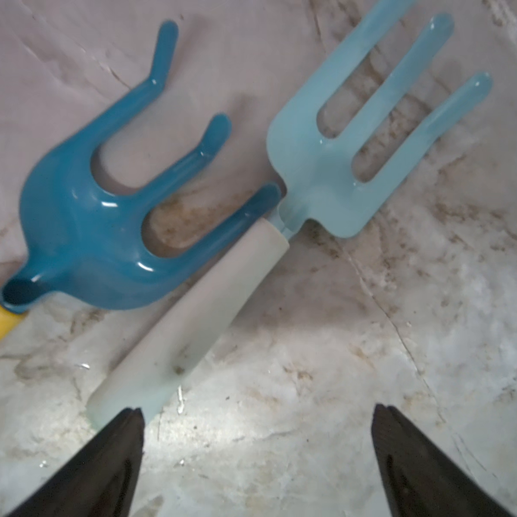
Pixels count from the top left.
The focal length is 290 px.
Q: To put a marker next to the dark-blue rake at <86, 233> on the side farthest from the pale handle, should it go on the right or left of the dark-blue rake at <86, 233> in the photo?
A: left
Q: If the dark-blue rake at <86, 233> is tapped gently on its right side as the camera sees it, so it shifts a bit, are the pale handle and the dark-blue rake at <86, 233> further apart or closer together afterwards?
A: further apart
